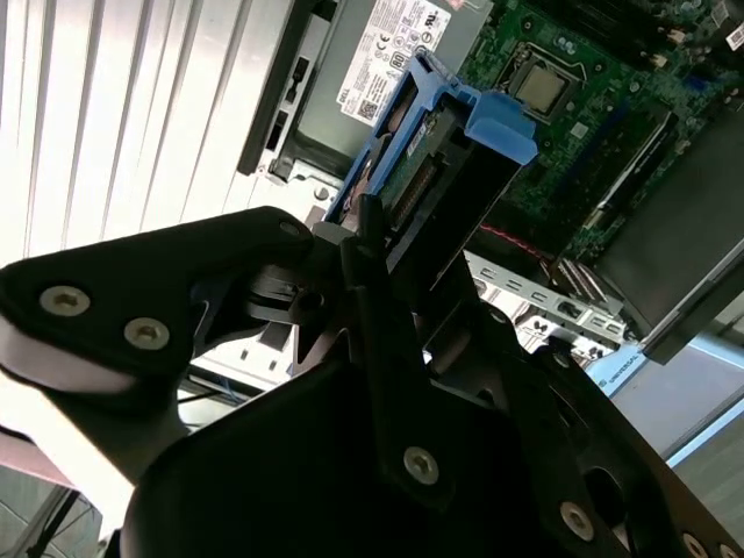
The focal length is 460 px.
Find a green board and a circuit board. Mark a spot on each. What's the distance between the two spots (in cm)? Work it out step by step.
Green board: pixel (613, 84), depth: about 40.5 cm
Circuit board: pixel (606, 111), depth: about 41.6 cm
Difference in the image plane: about 2.0 cm
Depth difference = 41.6 - 40.5 = 1.1 cm
Distance = sqrt(difference in the image plane^2 + depth difference^2) = sqrt(2.0^2 + 1.1^2) = 2.3 cm
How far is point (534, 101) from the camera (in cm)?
41.2
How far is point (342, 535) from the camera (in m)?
0.060
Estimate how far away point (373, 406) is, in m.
0.072
